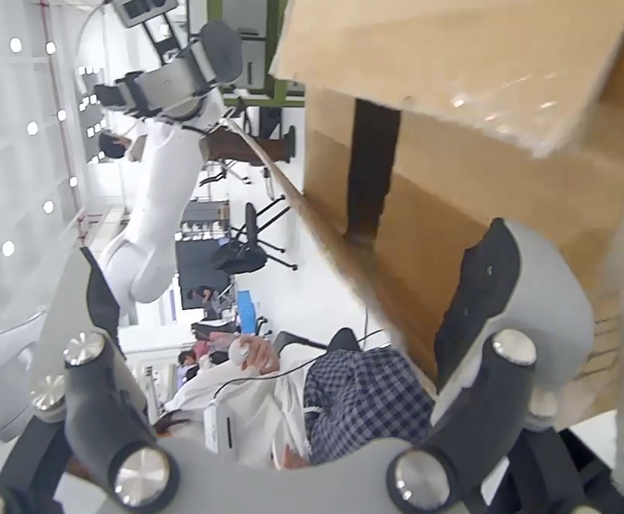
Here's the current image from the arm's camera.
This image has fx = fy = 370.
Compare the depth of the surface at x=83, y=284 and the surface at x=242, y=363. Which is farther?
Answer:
surface at x=242, y=363
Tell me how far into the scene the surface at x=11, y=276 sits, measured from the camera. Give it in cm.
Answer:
477
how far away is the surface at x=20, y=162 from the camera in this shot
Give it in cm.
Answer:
489
